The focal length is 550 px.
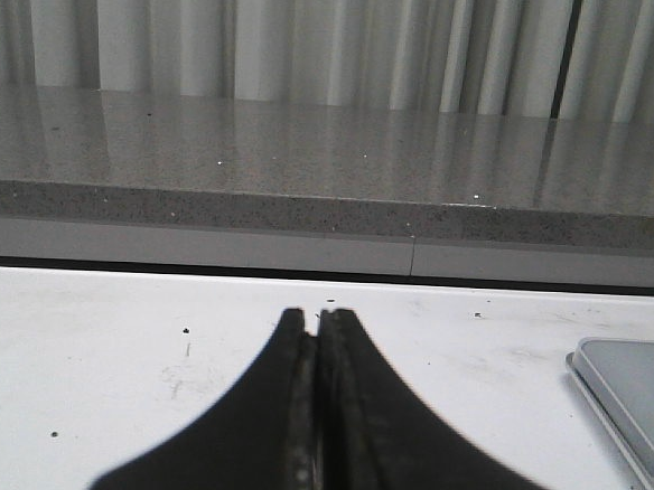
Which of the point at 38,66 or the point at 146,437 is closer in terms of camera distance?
the point at 146,437

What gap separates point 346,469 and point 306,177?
1.857 ft

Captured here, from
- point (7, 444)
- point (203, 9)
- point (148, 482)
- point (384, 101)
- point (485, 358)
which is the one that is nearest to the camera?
point (148, 482)

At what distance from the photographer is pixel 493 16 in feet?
3.600

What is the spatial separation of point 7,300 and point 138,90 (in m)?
0.721

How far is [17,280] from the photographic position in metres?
0.558

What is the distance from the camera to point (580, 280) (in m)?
0.612

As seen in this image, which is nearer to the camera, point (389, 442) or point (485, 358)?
point (389, 442)

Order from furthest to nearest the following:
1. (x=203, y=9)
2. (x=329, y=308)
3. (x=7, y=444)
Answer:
(x=203, y=9) → (x=329, y=308) → (x=7, y=444)

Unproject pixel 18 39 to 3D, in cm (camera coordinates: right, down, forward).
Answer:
(-62.5, -41.6, 110.3)

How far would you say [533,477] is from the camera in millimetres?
361

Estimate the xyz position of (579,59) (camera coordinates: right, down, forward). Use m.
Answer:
(0.514, -0.378, 1.116)

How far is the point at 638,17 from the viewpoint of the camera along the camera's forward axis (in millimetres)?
1079

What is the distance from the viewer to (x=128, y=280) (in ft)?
1.880

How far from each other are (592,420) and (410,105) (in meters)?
0.854

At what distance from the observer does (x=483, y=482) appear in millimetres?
62

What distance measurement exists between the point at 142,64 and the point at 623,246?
948 mm

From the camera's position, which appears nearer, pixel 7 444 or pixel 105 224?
pixel 7 444

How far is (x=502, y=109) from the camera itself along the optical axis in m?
1.183

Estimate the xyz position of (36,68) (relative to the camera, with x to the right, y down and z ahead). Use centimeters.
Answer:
(-58.3, -35.4, 109.5)

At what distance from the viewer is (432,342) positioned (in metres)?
0.500

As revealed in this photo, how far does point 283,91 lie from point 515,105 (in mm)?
499

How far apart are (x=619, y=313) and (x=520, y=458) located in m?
0.270
